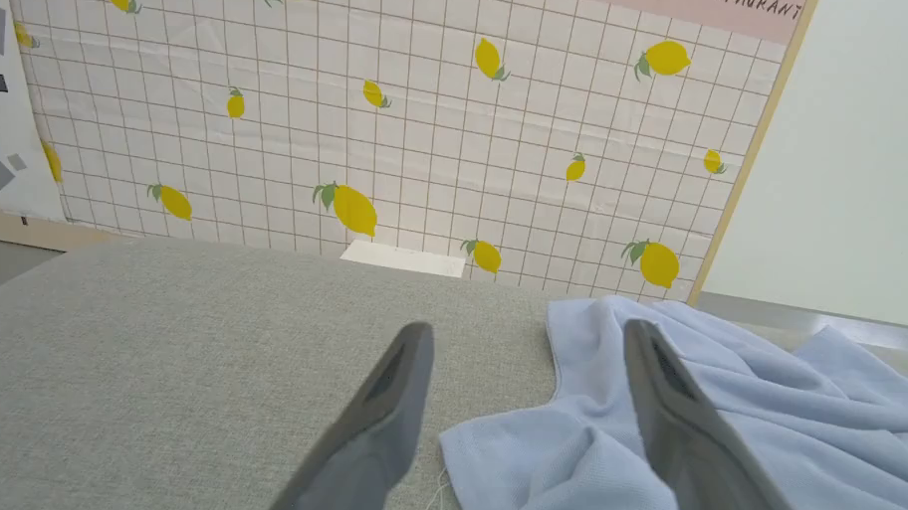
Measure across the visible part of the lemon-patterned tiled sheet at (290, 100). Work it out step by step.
Physical span: about 126.2 cm
Endpoints: (25, 64), (741, 161)
Apparent span = sqrt((741 - 25)^2 + (161 - 64)^2) = 723 px
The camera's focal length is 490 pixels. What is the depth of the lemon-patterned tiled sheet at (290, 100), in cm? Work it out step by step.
Distance = focal length * physical span / apparent span = 490 * 126.2 / 723 = 85.5 cm
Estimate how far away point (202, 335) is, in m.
0.308
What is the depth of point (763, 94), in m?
0.800
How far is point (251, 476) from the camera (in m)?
0.225
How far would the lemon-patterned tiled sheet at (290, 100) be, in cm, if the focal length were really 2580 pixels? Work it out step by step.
Distance = focal length * physical span / apparent span = 2580 * 126.2 / 723 = 450.3 cm
